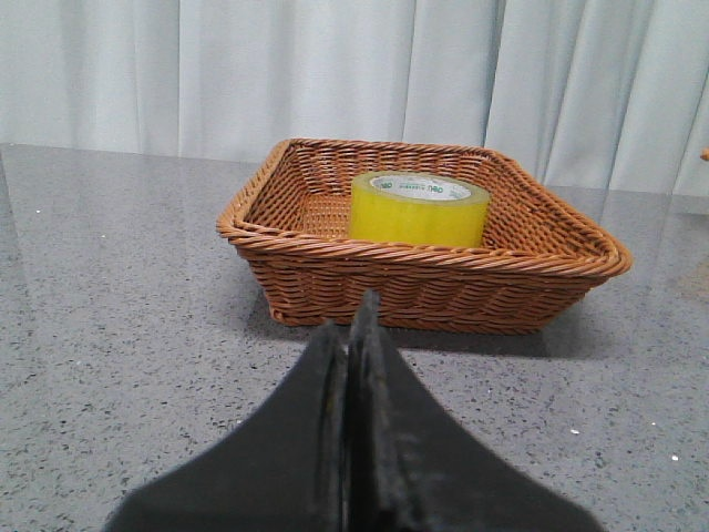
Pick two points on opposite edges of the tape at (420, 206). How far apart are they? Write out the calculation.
Actual size: about 10.4 cm
Opposite edges: (351, 203), (485, 214)
Apparent size = sqrt((485 - 351)^2 + (214 - 203)^2) = 134 px
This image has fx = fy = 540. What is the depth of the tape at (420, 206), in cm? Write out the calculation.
Distance from the camera = focal length * actual size / apparent size = 540 * 10.4 / 134 = 41.9 cm
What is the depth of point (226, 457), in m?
0.067
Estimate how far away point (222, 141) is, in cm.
77.6
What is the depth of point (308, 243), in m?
0.289
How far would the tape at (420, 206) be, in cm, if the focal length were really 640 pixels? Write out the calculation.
Distance from the camera = focal length * actual size / apparent size = 640 * 10.4 / 134 = 49.7 cm
